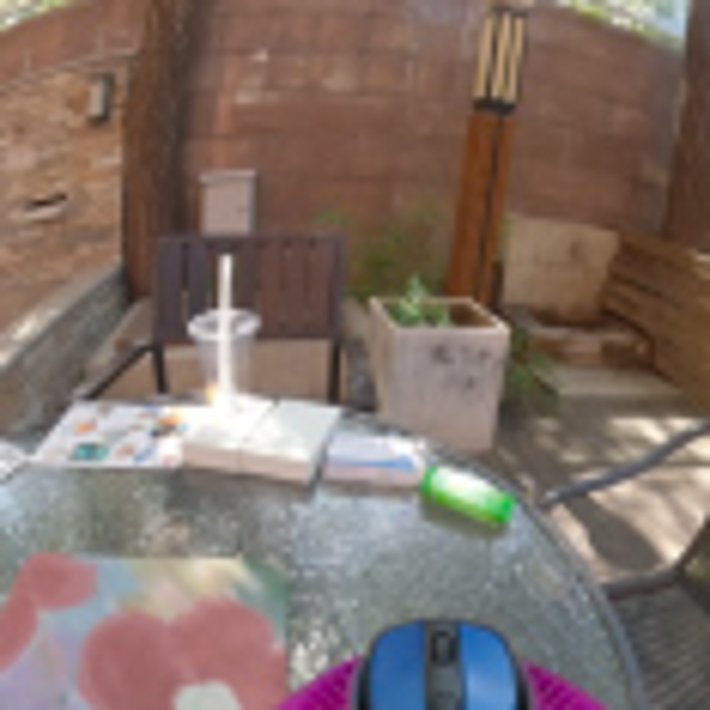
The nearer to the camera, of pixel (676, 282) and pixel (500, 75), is pixel (500, 75).
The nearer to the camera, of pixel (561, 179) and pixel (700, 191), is pixel (700, 191).
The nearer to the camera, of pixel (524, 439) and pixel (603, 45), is pixel (524, 439).
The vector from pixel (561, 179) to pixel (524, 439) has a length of 2.17 m.
